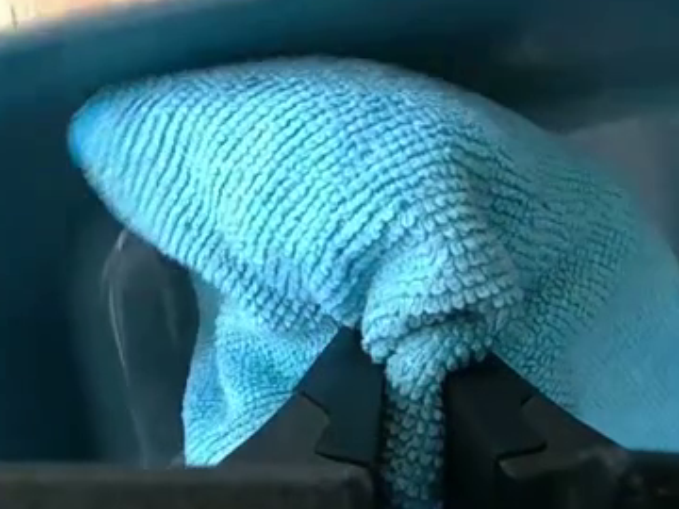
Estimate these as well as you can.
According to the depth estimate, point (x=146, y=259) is 21.1 cm from the camera.
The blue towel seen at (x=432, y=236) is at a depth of 8.7 cm.
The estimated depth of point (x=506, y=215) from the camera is 10.2 cm.
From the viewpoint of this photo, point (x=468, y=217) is 8.9 cm away.
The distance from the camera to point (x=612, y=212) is 12.5 cm.
